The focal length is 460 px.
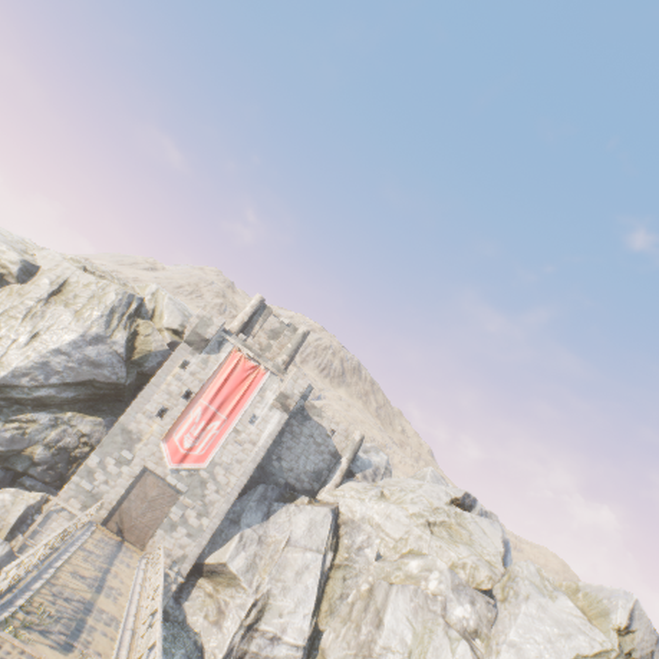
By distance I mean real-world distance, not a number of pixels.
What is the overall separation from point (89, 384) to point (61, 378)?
1840mm

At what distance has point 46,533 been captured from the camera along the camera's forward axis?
26248 mm

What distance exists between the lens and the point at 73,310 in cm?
3087

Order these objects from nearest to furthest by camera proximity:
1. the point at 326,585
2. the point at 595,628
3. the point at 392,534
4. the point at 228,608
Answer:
1. the point at 595,628
2. the point at 228,608
3. the point at 326,585
4. the point at 392,534

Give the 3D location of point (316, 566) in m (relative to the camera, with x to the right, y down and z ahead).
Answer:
(-0.84, 15.26, 29.42)

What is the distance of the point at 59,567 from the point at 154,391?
557 inches

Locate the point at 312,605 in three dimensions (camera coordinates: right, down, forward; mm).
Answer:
(-1052, 16716, 27710)

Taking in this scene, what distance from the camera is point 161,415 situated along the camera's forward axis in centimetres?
3006

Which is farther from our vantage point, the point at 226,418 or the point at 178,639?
the point at 226,418

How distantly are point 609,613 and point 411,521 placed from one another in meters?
12.0

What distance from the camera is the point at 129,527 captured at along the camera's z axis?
28.0m

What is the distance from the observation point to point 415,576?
28.3 metres

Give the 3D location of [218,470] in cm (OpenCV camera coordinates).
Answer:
(-731, 937, 3026)

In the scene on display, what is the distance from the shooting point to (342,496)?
3415cm

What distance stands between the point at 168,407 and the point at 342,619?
55.5 ft

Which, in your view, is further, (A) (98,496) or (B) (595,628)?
(A) (98,496)

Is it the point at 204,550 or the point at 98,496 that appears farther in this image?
the point at 204,550

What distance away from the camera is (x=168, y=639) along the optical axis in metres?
25.7

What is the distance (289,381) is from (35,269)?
2030 centimetres

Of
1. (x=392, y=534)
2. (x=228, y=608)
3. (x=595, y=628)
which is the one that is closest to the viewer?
(x=595, y=628)

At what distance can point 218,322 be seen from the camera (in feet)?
106

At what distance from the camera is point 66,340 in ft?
95.2

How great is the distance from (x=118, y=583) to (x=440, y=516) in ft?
73.7
